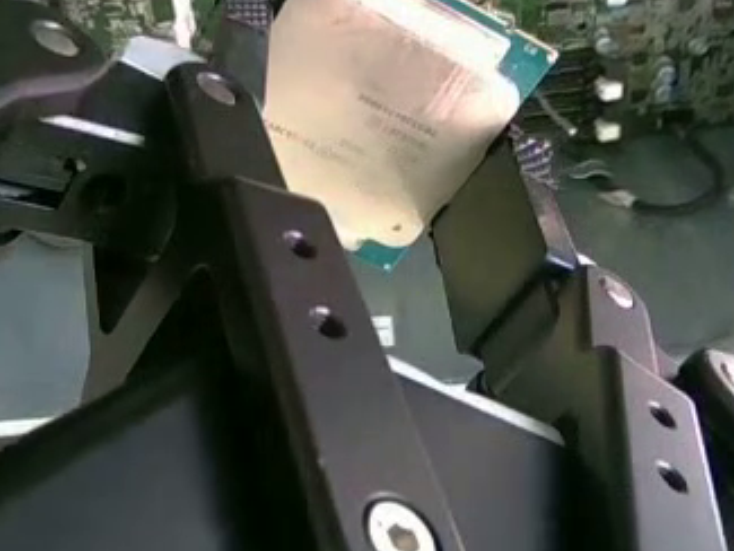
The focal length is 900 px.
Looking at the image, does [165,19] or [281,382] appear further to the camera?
[165,19]

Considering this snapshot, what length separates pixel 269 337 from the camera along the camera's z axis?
7.5 centimetres

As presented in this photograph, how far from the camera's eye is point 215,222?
8.7cm

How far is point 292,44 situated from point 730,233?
0.267m

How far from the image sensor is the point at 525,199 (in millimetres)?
138

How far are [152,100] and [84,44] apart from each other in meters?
0.011

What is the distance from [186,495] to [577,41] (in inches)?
13.71

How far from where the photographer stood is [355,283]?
87mm

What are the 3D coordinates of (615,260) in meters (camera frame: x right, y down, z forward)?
(0.094, -0.006, 0.352)

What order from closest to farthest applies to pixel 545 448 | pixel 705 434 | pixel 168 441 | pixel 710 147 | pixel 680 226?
1. pixel 168 441
2. pixel 545 448
3. pixel 705 434
4. pixel 680 226
5. pixel 710 147

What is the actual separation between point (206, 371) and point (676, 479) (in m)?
0.047

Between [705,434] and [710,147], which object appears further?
[710,147]

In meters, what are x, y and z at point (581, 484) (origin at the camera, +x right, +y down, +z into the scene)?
(0.020, 0.020, 0.090)

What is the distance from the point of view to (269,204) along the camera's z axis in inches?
3.52

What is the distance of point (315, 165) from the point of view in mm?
151

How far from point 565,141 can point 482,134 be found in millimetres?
271

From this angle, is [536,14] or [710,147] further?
[710,147]

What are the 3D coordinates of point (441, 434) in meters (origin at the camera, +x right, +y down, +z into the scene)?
(0.007, 0.015, 0.086)

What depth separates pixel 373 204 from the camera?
157 mm

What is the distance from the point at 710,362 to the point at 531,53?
5.5cm

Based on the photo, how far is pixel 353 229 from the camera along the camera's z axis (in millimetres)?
160

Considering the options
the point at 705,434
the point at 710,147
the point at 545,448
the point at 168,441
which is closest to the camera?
the point at 168,441

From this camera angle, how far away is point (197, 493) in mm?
67
